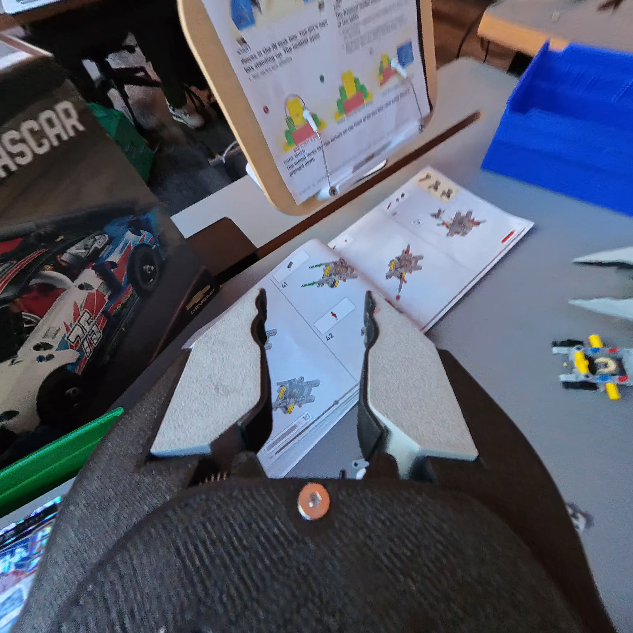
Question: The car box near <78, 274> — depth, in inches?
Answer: Estimated at 8.9 inches.

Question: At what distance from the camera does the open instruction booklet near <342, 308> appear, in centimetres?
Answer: Looks like 33.5 centimetres.

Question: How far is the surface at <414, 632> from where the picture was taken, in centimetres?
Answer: Its depth is about 3.7 centimetres.

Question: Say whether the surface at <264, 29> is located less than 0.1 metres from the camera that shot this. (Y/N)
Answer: N

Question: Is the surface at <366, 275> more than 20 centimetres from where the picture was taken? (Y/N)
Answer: Y

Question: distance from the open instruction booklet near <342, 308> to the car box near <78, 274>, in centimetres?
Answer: Best guess: 26.0 centimetres.

